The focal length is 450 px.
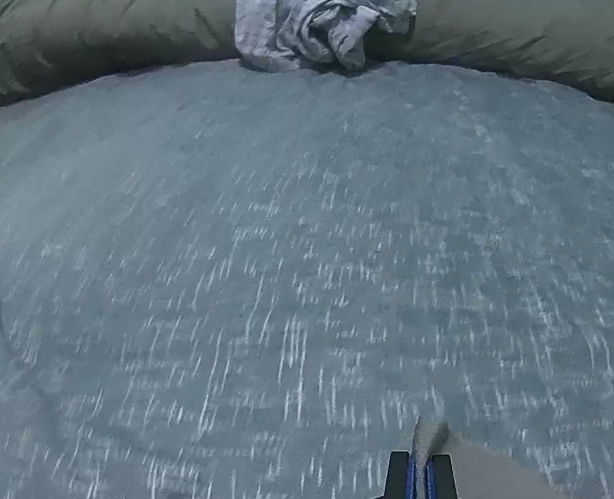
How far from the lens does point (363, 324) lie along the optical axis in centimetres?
19.3

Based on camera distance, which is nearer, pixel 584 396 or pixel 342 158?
pixel 584 396

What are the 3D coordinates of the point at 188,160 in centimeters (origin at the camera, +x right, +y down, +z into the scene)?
(-9.7, -7.4, 35.2)

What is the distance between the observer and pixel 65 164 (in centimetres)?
38.8

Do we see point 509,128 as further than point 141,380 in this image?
Yes

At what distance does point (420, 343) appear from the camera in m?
0.182

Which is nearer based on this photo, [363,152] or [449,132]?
[363,152]

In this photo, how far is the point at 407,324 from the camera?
0.630ft

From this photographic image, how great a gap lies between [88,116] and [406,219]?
0.444 m

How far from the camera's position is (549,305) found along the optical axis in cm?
20.1

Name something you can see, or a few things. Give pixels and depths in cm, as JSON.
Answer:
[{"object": "bed", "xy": [270, 287], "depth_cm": 21.5}]

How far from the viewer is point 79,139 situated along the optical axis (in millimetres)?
443

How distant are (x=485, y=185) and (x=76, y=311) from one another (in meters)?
0.282

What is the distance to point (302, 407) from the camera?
6.22 inches

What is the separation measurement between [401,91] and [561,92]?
0.288 metres

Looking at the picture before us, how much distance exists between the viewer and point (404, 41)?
604 millimetres

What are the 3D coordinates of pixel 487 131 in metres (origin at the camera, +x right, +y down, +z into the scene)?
(0.177, -0.128, 0.427)
